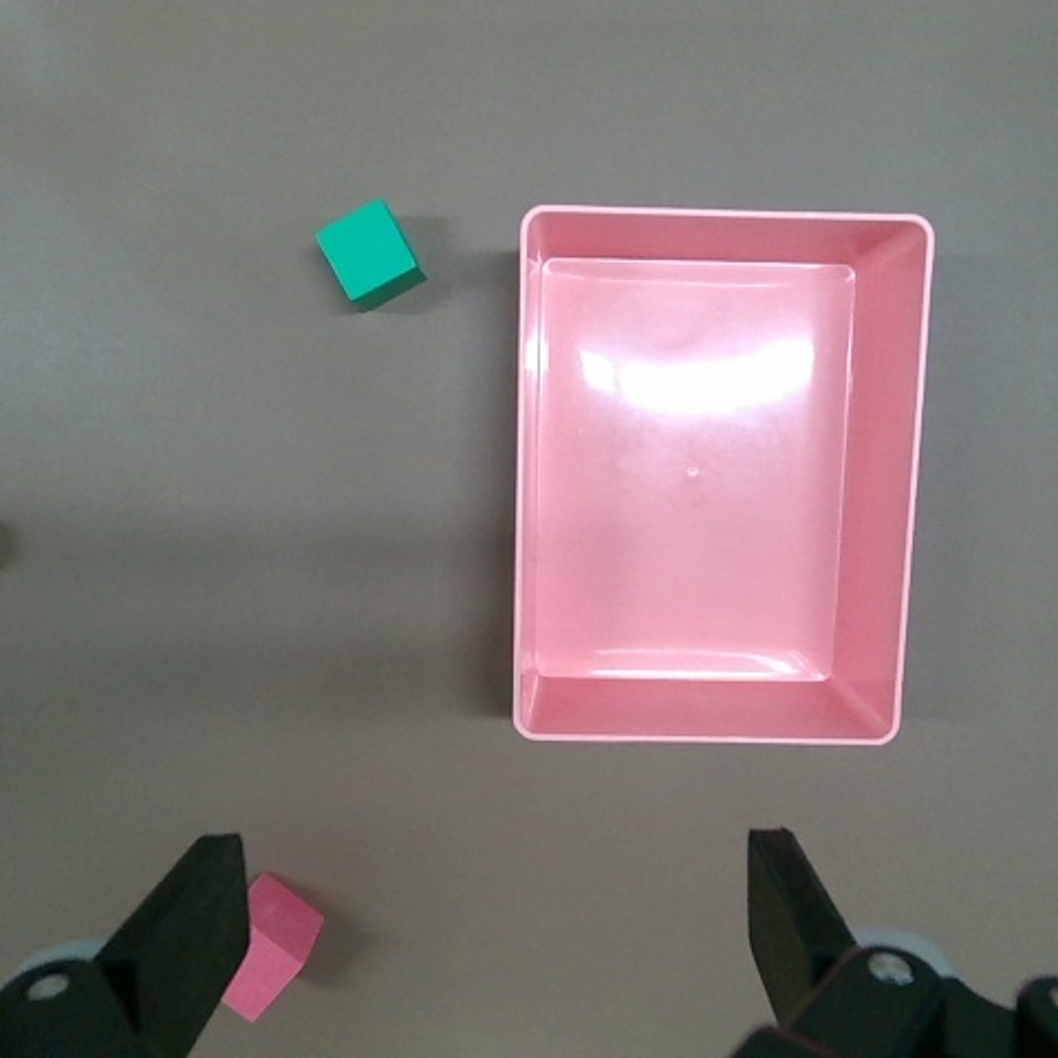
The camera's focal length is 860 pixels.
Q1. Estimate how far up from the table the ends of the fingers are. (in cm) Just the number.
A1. 45.4

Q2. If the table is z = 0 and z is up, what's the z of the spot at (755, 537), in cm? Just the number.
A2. 0.0

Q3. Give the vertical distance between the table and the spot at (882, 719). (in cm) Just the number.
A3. 8.5

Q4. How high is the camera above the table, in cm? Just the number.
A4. 60.8

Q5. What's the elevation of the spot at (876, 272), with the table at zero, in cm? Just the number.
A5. 2.9

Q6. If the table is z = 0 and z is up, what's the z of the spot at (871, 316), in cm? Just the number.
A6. 2.4

